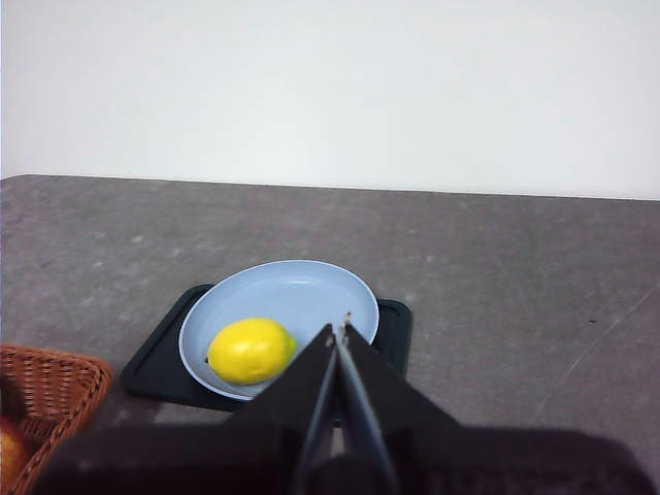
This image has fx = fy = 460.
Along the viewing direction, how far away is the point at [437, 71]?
66.4 centimeters
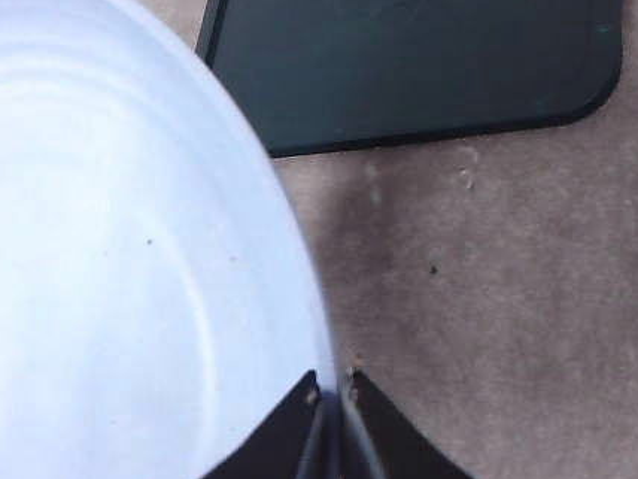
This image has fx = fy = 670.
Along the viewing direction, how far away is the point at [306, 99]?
39.3 centimeters
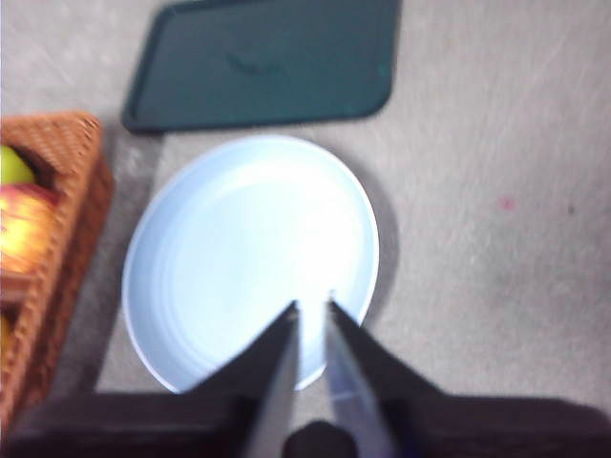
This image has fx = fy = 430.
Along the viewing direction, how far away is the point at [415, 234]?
30.2 centimeters
